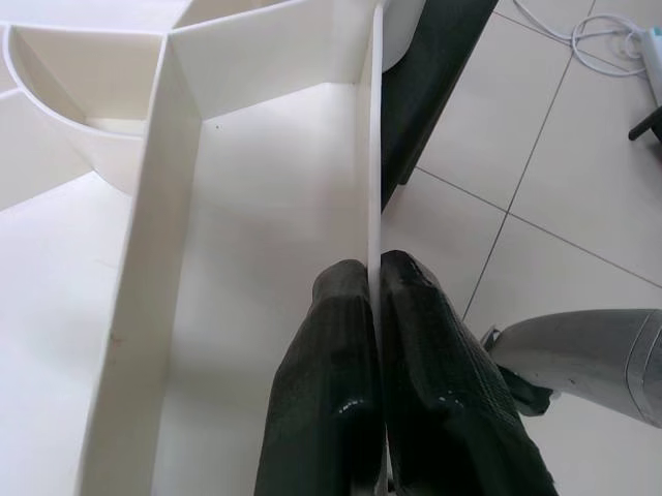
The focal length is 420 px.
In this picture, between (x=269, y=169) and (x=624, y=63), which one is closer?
(x=269, y=169)

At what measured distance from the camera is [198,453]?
0.392 feet

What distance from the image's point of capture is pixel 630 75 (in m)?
1.034

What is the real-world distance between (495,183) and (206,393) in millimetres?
943

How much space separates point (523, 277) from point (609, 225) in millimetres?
232

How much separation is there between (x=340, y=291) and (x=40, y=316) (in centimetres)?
11.8

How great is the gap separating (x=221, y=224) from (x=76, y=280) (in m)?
0.053

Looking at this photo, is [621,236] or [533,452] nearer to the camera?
[533,452]

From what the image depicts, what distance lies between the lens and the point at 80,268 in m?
0.150

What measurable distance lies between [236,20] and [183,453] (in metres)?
0.139

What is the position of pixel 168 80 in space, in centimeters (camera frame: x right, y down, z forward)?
(-5.8, -5.8, 14.9)

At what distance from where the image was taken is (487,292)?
0.875 m

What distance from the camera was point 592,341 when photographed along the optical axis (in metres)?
0.408

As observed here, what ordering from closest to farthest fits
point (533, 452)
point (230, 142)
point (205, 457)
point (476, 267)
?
point (533, 452) → point (205, 457) → point (230, 142) → point (476, 267)

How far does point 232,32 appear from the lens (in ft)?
0.489

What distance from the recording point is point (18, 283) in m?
0.148

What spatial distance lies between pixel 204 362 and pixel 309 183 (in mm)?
71

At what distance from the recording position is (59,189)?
6.57 inches

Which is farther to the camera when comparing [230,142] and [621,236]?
[621,236]

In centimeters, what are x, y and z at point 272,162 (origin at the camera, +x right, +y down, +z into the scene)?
(-2.3, -3.2, 16.2)

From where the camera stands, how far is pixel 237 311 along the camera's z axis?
13.7 centimetres

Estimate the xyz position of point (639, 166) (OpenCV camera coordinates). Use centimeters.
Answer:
(68.8, -18.0, 95.4)

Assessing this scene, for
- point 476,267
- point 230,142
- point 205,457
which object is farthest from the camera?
point 476,267
